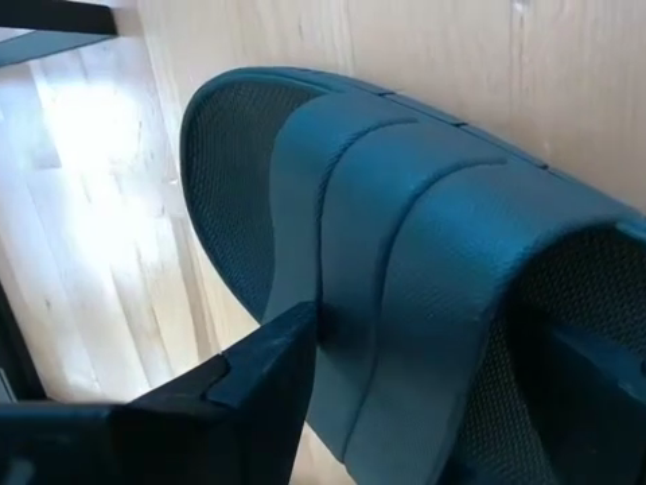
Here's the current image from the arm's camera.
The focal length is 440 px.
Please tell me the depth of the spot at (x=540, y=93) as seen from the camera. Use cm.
10.7 centimeters
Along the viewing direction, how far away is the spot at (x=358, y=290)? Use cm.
9.4 centimeters
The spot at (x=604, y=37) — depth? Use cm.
9.6 centimeters
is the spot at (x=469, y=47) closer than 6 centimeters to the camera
no
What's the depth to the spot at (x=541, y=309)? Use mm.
98 millimeters
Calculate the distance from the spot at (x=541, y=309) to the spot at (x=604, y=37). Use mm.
66 millimeters
